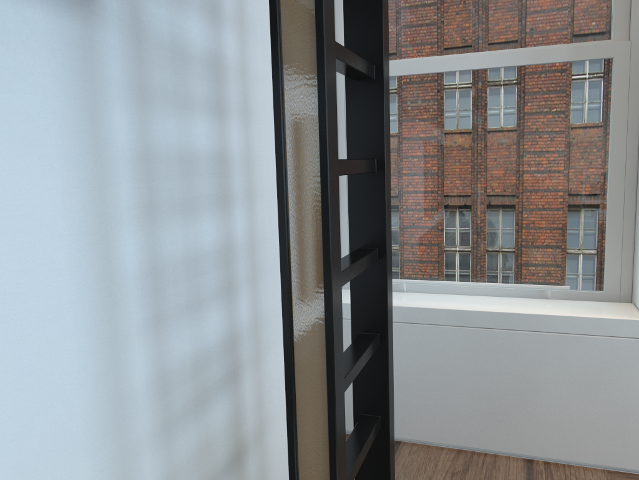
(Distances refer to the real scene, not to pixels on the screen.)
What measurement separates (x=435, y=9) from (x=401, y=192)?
2.99ft

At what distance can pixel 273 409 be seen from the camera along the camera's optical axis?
7.23 feet

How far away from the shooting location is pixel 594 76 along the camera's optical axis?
251cm

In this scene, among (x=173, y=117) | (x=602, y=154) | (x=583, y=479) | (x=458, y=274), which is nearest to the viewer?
(x=173, y=117)

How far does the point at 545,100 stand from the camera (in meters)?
2.59

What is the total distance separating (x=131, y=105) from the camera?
1371 millimetres

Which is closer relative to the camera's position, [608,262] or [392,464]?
[392,464]

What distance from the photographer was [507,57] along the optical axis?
8.56 feet

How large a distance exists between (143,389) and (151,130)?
2.20 ft

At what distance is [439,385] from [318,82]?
188 cm

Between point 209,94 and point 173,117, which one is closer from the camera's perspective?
point 173,117

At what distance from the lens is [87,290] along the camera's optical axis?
124cm

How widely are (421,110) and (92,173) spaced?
1909mm

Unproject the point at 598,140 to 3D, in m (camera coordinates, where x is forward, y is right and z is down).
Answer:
(2.53, 1.28, -0.46)

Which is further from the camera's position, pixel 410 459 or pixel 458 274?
pixel 458 274

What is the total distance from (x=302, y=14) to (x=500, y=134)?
1792mm

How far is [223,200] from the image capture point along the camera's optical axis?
5.92 feet

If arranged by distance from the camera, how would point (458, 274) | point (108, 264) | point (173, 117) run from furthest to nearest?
1. point (458, 274)
2. point (173, 117)
3. point (108, 264)

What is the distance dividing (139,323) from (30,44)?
69cm

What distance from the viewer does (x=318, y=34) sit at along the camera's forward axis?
1.11 m

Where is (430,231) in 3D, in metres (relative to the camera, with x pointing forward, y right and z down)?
(2.85, 0.57, -0.04)

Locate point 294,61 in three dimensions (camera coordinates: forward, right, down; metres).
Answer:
(1.15, -0.05, -0.37)

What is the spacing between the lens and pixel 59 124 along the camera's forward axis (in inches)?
45.5
